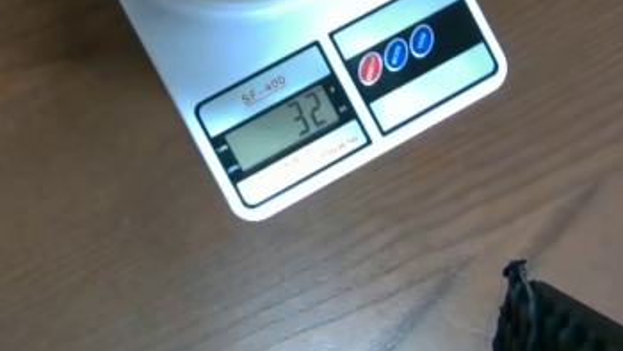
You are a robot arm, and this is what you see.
**Question:** What is the current distance between the fingertips and the white scale at <308, 79>? Tell me briefly.
**Answer:** 18.8 centimetres.

